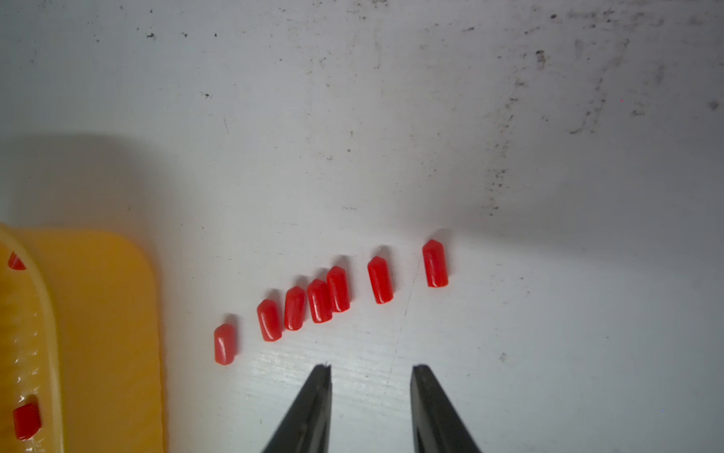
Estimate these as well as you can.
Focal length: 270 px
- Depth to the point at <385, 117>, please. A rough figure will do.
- 16 centimeters
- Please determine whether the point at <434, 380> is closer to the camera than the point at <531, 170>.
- yes
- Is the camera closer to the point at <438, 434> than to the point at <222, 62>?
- yes
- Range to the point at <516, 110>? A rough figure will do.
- 14 centimeters
